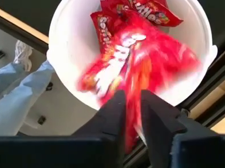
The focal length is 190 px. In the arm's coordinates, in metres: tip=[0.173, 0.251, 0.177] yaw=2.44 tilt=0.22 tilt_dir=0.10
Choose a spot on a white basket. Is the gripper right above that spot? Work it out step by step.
White basket: at (68, 8)
Where the gripper would land: (145, 16)
Gap right in the picture ≈ -0.067 m
Gap up in the picture ≈ 0.033 m
Picture right, in the arm's axes = (cos(yaw), sin(yaw)) = (cos(2.44), sin(2.44)) = (-0.764, 0.645)
Picture up, in the arm's axes = (-sin(yaw), cos(yaw)) = (-0.645, -0.764)
Move = gap right × picture right + gap up × picture up = -0.067 × (-0.764, 0.645) + 0.033 × (-0.645, -0.764) = (0.030, -0.068) m
New position = tip + move = (0.173, 0.251) + (0.030, -0.068) = (0.203, 0.183) m
Length of the move = √(0.030² + (-0.068)²) = 0.074 m
Lined up (within 0.02 m)? 0.074 ≥ 0.02, so no
